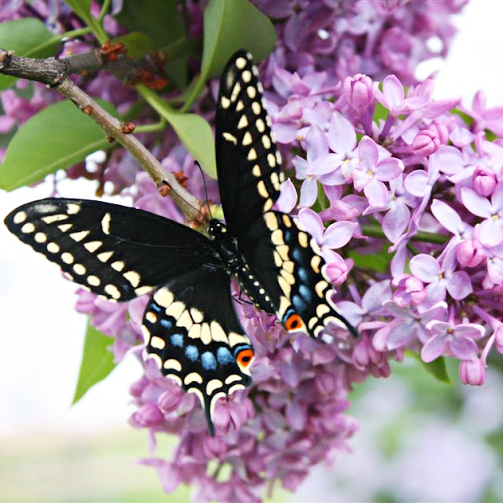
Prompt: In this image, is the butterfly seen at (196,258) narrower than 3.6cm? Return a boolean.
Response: False

